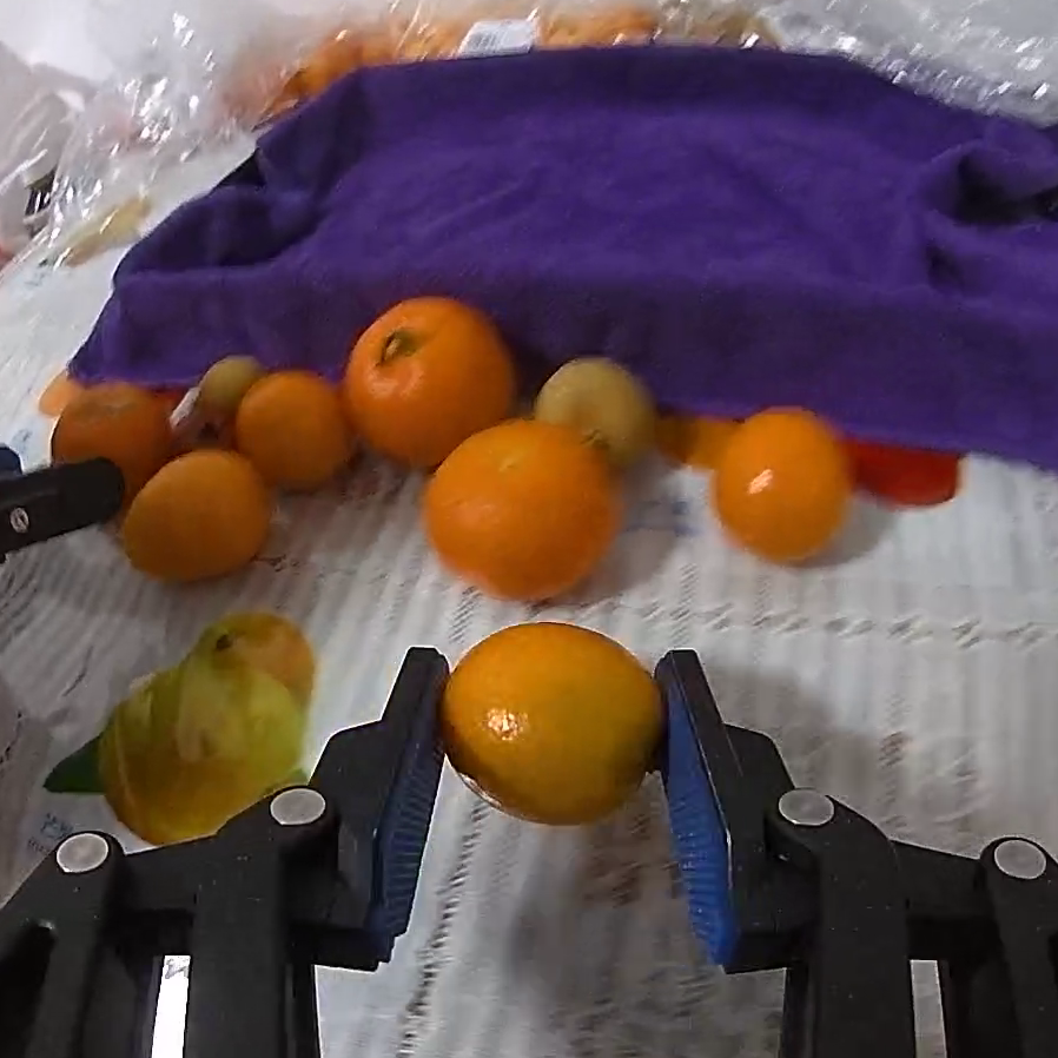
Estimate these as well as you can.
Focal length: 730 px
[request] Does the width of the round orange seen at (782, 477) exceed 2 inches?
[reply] No.
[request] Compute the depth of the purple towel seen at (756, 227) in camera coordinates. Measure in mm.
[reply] Approximately 234 millimeters.
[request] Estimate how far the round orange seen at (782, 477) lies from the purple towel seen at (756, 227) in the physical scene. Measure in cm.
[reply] Approximately 12.9 centimeters.
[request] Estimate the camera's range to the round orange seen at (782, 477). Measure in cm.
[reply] Approximately 14.2 centimeters.
